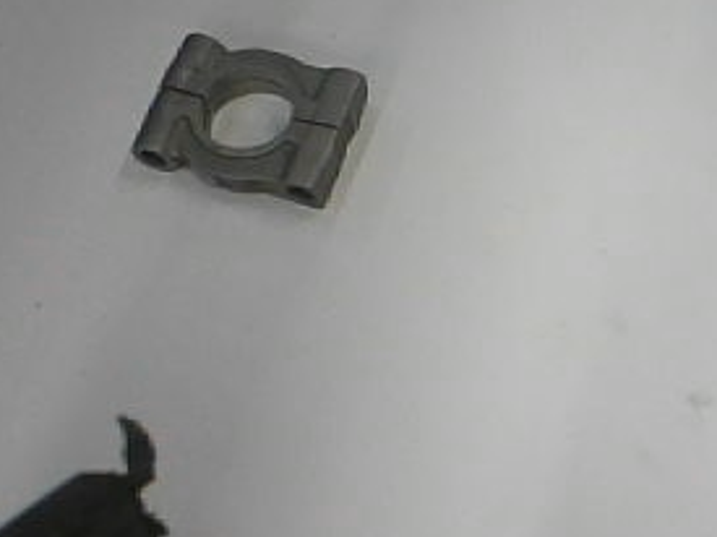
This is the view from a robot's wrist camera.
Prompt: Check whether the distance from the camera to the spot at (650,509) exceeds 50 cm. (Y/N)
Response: N

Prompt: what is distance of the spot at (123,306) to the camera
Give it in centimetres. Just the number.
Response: 34.3

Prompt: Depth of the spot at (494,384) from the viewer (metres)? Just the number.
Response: 0.322

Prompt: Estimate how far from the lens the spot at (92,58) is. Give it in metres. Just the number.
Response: 0.377

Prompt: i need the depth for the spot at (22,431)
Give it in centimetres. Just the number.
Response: 33.1

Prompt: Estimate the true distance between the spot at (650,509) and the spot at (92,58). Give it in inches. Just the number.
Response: 7.9

